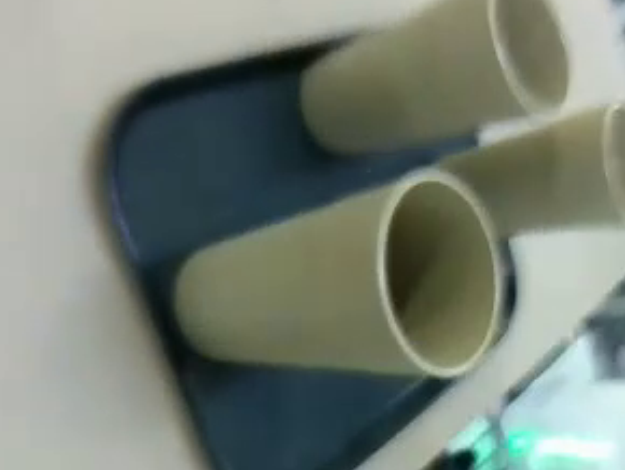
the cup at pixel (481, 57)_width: 2.9 inches
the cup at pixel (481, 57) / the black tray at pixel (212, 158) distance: 6.3 inches
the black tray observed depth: 17.2 inches
